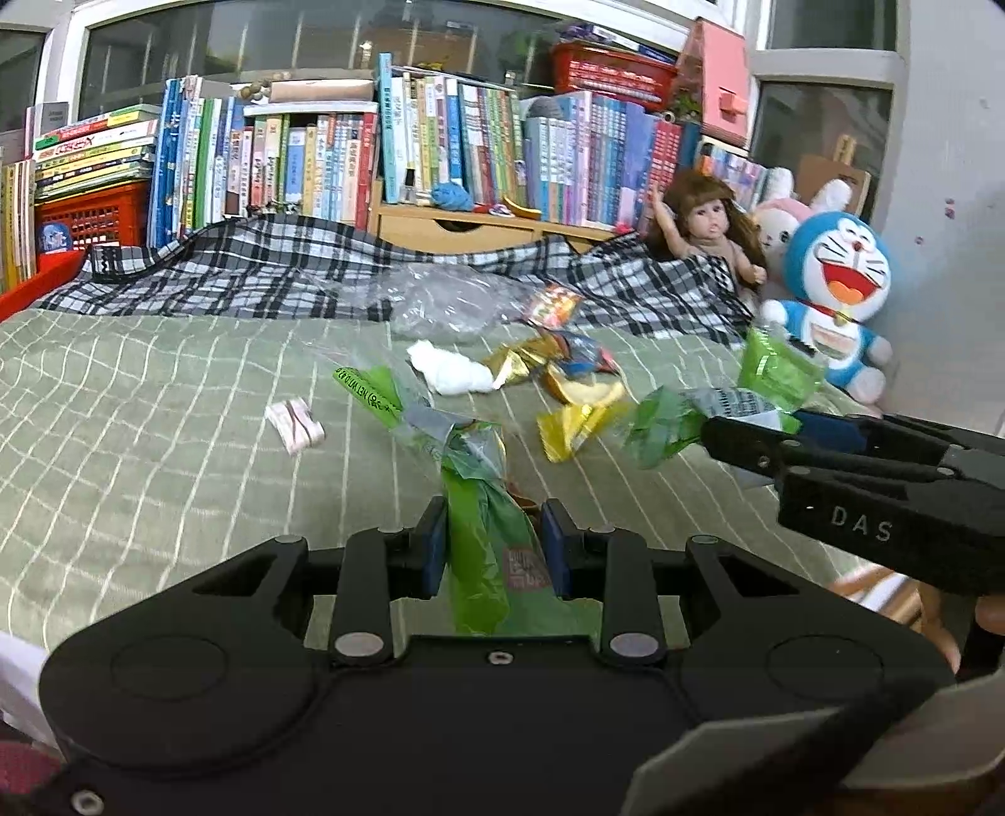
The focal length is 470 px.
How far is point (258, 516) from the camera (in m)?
0.217
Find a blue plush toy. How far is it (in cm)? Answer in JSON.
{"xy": [839, 265], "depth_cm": 46.4}
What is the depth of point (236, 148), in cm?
54.2
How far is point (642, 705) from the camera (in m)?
0.046
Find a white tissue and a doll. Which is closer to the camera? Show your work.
White tissue: pixel (448, 372), depth ≈ 34.9 cm
Doll: pixel (699, 219), depth ≈ 61.6 cm
Comparison: 34.9 < 61.6
Closer: white tissue
